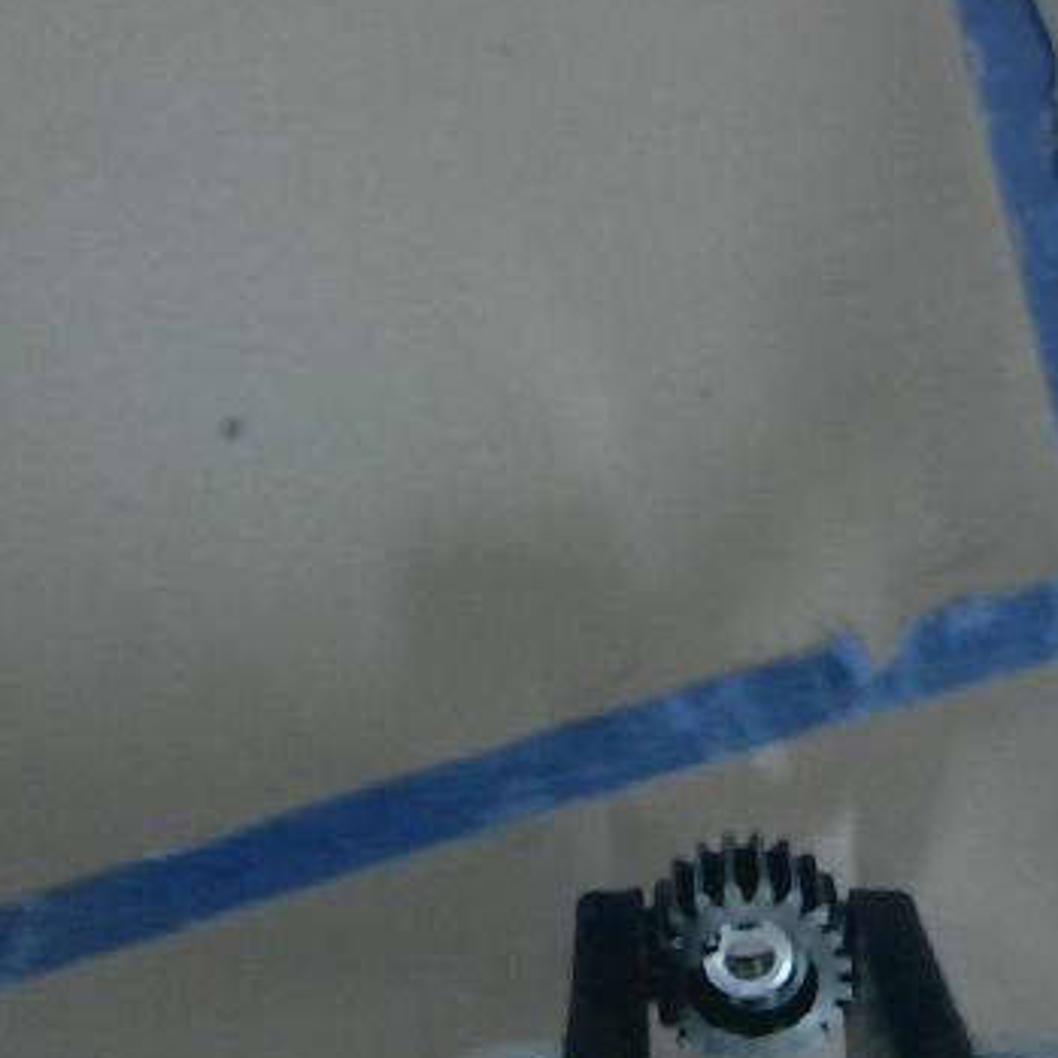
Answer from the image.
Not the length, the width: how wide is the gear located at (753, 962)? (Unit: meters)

0.019

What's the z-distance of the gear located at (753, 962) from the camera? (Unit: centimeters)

14.2

